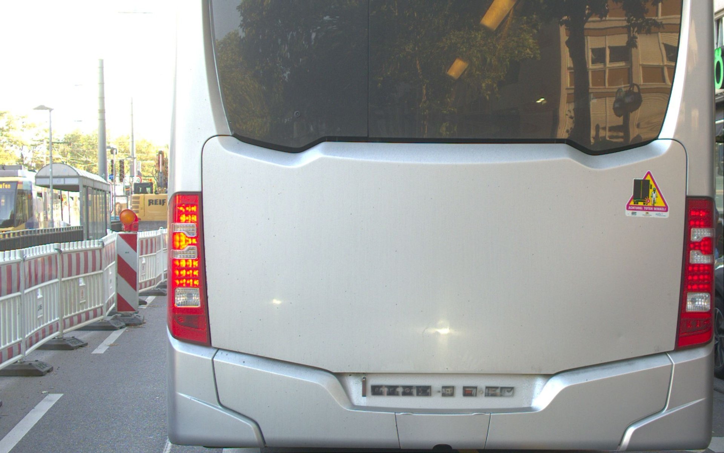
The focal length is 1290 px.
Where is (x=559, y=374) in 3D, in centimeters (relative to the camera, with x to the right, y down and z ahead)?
(89, 67, 572)

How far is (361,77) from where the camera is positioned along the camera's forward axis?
225 inches

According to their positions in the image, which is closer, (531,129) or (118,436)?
(531,129)

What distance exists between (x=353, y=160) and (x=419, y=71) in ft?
1.60

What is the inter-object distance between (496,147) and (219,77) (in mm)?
1264

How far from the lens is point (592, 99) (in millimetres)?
5711

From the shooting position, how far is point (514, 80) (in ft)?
18.7

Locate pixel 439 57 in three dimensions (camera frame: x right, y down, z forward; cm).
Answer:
(35, -72, 567)

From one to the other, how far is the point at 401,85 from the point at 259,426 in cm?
162

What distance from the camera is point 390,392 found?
5759mm

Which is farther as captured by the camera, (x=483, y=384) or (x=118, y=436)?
(x=118, y=436)

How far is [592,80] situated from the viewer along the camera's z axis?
5.68 metres

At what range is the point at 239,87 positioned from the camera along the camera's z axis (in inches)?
225

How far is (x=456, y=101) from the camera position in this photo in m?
5.67

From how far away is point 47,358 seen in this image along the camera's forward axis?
13074mm

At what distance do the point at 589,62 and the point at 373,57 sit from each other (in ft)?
3.11

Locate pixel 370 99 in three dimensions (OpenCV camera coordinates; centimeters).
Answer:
(5, -54, 571)

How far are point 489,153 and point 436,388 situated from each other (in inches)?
42.0

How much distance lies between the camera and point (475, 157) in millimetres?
5696

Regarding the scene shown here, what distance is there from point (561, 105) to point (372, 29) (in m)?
0.90
